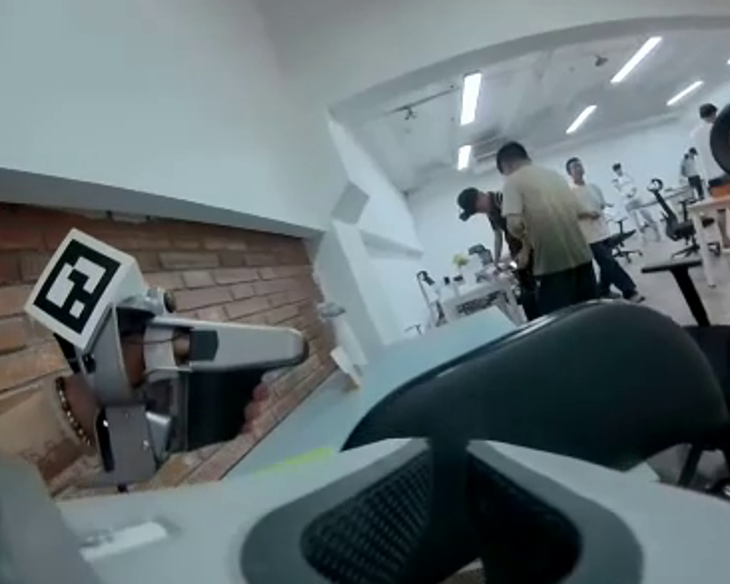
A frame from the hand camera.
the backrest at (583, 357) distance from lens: 227 mm
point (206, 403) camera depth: 206 mm
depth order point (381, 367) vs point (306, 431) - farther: Point (381, 367)
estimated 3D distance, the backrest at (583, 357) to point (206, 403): 315 mm
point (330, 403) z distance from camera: 944 mm
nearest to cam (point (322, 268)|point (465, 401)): Point (465, 401)
